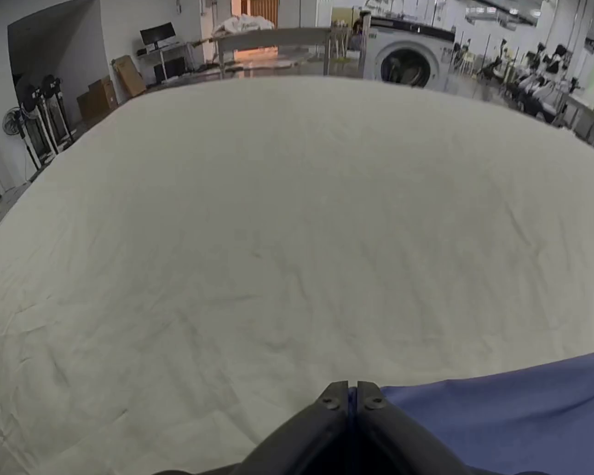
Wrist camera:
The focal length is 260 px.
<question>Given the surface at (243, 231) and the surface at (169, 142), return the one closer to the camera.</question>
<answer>The surface at (243, 231).</answer>
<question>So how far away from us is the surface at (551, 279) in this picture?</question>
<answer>177 mm.</answer>
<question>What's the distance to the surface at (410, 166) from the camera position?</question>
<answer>320 mm.</answer>
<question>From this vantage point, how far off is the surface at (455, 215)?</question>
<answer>248 mm.</answer>
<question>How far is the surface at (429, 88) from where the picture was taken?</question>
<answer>1523 mm.</answer>
